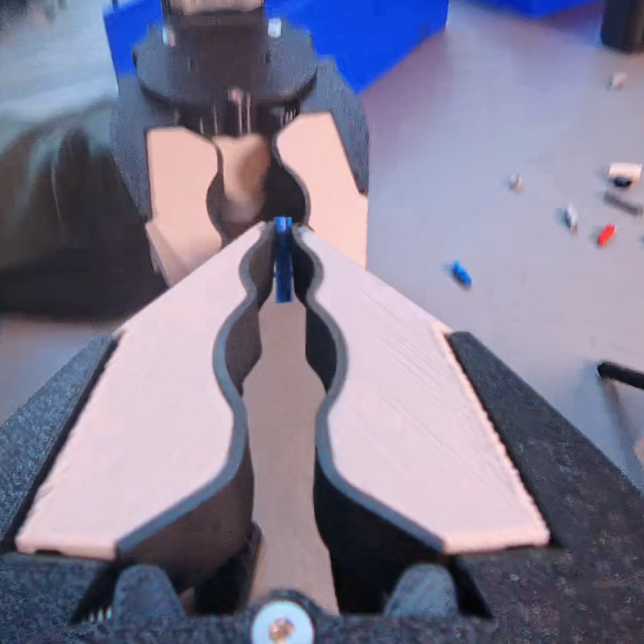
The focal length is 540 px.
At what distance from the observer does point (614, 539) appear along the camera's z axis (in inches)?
2.69

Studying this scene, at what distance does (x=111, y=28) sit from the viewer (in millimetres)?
474

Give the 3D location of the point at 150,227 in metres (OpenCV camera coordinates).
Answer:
(-0.058, -0.033, 0.178)

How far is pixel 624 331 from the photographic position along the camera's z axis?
0.264 meters

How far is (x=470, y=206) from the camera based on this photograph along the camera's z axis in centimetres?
34.7

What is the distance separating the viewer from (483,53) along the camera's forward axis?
0.499m

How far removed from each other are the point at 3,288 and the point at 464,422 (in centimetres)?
35.2

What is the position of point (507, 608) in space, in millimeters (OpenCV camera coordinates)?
(20, 30, 61)

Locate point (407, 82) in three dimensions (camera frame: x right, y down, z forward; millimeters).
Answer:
(77, -222, 488)

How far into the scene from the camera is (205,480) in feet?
0.234

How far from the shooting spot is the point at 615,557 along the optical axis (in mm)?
67

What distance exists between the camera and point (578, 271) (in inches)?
11.57

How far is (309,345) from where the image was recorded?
0.115 metres
